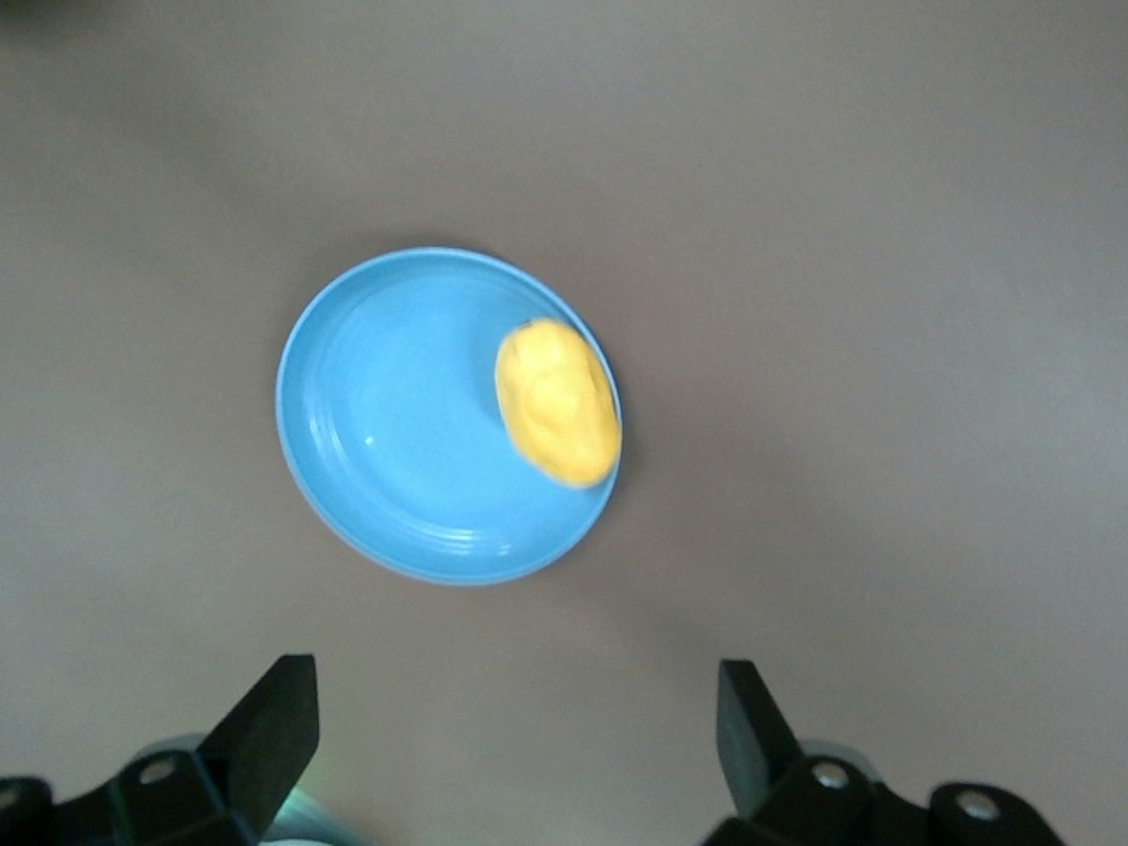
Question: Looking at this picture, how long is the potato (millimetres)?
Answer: 86

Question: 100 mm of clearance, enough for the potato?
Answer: Yes

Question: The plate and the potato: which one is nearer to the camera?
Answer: potato

